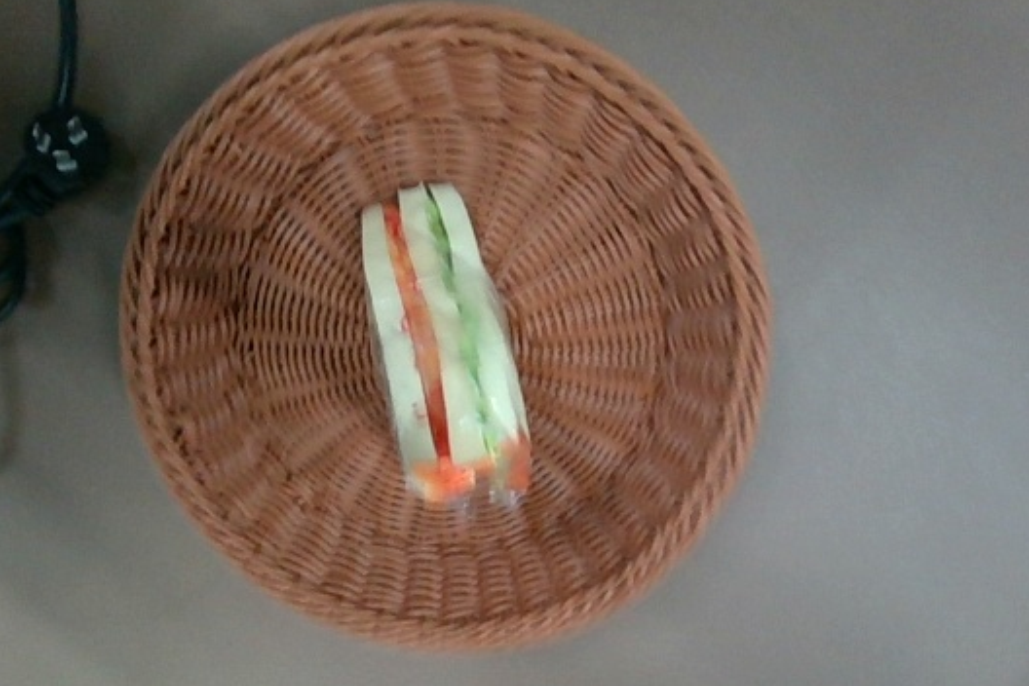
If this photo were printed on clear film and viewed from the front, would the sandwich be on the left or right of the wicker?
Answer:
right
Suppose this photo were printed on window glass so it reads correctly from indoors. Seen from indoors, is the wicker to the left or right of the sandwich?
Answer:
left
